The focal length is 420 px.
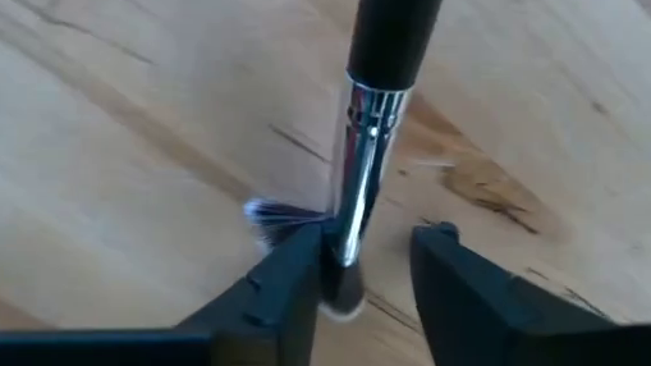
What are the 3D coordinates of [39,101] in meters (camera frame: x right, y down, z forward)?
(-0.060, -0.017, 0.086)

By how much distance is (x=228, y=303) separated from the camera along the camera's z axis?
0.213 ft

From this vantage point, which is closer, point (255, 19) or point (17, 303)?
point (255, 19)

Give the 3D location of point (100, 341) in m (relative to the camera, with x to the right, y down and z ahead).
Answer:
(-0.019, 0.013, 0.035)

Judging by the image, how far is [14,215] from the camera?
0.316 feet

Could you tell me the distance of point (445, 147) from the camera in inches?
3.46

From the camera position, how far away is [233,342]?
40 millimetres

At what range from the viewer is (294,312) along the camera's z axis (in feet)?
0.230

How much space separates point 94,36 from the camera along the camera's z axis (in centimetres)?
8.1

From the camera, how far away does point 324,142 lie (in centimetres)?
8.8

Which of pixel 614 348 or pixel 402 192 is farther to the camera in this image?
pixel 402 192

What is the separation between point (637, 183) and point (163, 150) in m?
0.104

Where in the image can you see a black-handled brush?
(399, 1)

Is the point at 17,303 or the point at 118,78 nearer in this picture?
the point at 118,78

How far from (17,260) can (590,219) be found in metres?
0.135

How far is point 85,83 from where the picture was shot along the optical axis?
84 mm

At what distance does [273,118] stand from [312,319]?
4.4 cm

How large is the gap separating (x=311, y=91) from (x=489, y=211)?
48 mm
